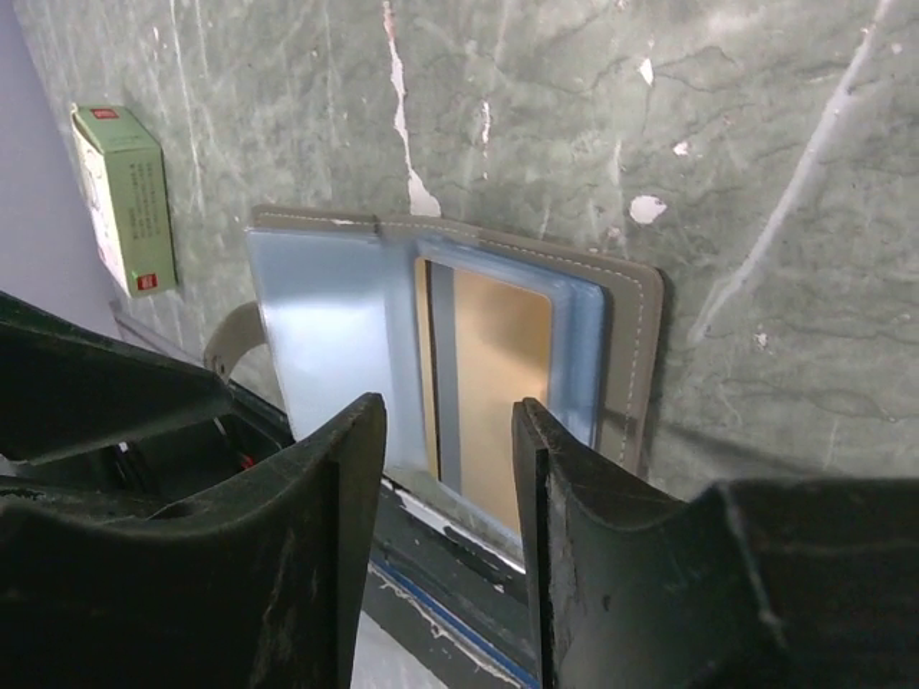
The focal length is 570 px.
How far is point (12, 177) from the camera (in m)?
0.51
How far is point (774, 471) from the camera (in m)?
0.13
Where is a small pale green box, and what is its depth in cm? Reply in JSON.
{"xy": [119, 154], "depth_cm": 32.4}
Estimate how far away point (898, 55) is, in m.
0.09
